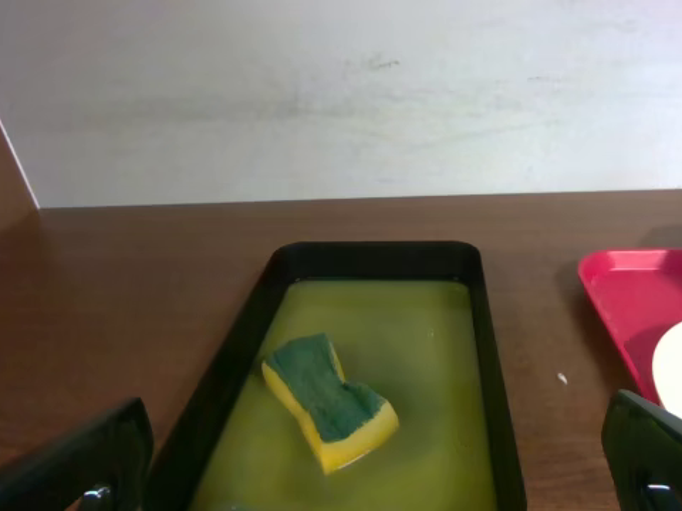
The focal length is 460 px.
The tray @ x=486, y=341 — depth, in m? Number only.
0.336

How far is the sponge @ x=330, y=402 from where the picture was taken, in m? Number only.
0.290

depth of the spot at pixel x=353, y=78
Give it in m. Number only.
0.556

How far apart are the sponge @ x=330, y=402 and the tray @ x=486, y=341 in real space, point to point, in m? Number only.
0.127

How far does the spot at pixel x=642, y=259 lie from the point of view of this shot, in m? Number only.
0.418

